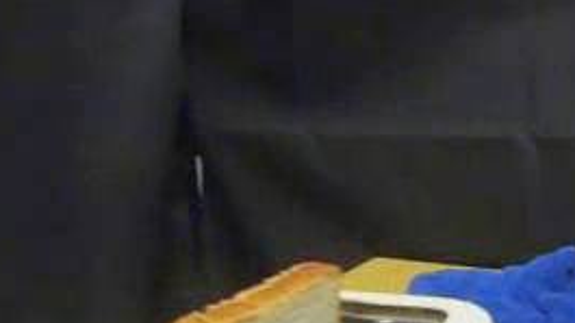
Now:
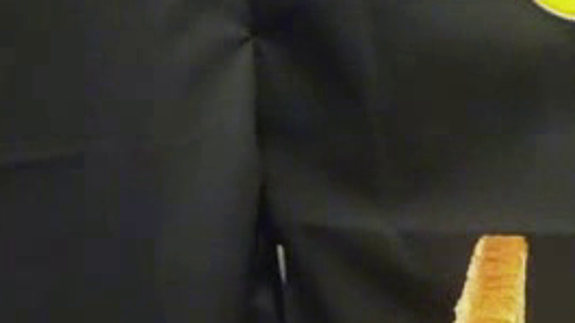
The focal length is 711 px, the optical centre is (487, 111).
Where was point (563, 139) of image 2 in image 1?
[476, 46]
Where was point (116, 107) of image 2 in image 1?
[44, 6]
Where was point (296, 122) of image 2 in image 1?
[218, 31]
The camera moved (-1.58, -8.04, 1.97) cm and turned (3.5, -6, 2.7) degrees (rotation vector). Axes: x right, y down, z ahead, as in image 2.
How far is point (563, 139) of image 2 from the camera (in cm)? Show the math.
In image 1: (476, 46)
Lens distortion: too large to triangulate
Depth ≈ 85.7 cm
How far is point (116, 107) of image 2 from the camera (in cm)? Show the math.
In image 1: (44, 6)
Lens distortion: too large to triangulate
Depth ≈ 88.6 cm
